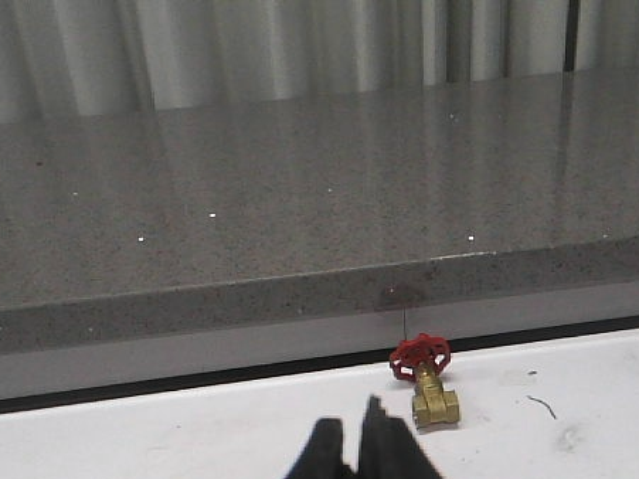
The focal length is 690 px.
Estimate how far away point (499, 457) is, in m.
0.498
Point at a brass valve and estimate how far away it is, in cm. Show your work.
Location: (421, 357)
Edges: (416, 337), (431, 424)
Apparent size = sqrt((431 - 416)^2 + (424 - 337)^2) = 88 px
Physical size ≈ 7.2 cm
Depth = focal length * physical size / apparent size = 690 * 7.2 / 88 = 56.5 cm
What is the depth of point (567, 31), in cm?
115.1
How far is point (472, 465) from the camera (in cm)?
49.3
